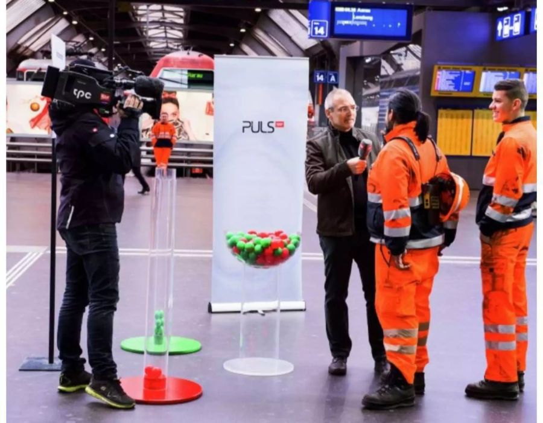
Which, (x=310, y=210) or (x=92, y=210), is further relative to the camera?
(x=310, y=210)

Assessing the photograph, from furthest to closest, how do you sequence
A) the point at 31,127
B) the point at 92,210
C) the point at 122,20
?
the point at 122,20
the point at 31,127
the point at 92,210

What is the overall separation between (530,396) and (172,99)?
1740cm

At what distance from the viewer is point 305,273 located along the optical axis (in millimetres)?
8148

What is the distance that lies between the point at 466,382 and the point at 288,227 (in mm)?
2014

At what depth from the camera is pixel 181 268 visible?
26.8ft

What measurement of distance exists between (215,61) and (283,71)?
1.69 ft

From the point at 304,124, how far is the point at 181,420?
290 cm

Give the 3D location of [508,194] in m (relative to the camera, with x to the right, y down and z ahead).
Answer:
(1.17, -0.09, 4.27)

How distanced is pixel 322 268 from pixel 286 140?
2.44 m

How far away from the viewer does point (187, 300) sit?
6.74m

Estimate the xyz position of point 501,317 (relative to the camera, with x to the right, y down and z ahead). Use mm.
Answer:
(1165, 534, 4375)

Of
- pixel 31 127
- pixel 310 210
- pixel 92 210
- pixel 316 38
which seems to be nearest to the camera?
pixel 92 210

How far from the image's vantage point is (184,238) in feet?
33.3

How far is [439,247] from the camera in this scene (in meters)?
4.32

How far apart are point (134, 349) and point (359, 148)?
6.02ft

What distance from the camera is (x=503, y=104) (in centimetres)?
436

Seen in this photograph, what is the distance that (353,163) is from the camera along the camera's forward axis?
4.53 meters

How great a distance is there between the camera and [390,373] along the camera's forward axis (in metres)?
4.25

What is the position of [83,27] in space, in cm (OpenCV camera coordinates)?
(-787, -771, 3622)

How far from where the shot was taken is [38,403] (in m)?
4.15

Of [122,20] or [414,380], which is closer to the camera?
[414,380]

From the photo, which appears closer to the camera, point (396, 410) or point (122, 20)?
point (396, 410)
